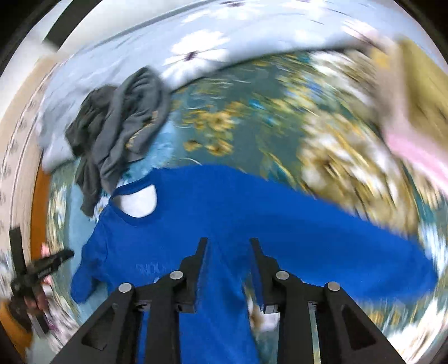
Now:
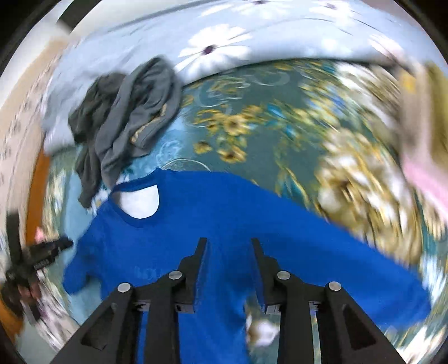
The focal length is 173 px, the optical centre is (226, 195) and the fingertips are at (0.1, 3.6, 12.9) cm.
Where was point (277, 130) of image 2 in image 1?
[259, 121]
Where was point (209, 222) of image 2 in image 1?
[205, 216]
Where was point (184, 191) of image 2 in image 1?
[178, 186]
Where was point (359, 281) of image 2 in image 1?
[357, 256]
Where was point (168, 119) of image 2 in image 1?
[159, 123]
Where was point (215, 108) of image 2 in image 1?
[201, 108]
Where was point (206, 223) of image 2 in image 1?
[202, 217]
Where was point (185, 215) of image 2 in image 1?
[181, 209]
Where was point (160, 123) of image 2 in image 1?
[152, 128]
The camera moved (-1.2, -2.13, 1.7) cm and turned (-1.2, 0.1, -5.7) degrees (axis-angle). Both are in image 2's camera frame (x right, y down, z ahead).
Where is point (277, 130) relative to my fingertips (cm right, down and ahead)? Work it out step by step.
Same point in image 1: (259, 121)
Lens distortion: too large to triangulate
Depth ~ 23.2 cm
Right of the camera ~ 7.3 cm
Down from the camera ~ -9.4 cm
Offset = (right, down, depth) - fingertips = (7.3, -9.4, 23.2) - (0.1, 3.6, 12.9) = (7.2, -13.0, 10.3) cm
If I closed now, would that point be between the fingertips? no
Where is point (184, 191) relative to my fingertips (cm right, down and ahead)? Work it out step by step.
Same point in image 1: (178, 186)
Lens distortion: too large to triangulate
Depth ~ 24.1 cm
Right of the camera ~ -6.0 cm
Down from the camera ~ -0.5 cm
Offset = (right, down, depth) - fingertips = (-6.0, -0.5, 24.1) - (0.1, 3.6, 12.9) = (-6.1, -4.1, 11.2) cm
If I closed now, would that point be between the fingertips? no
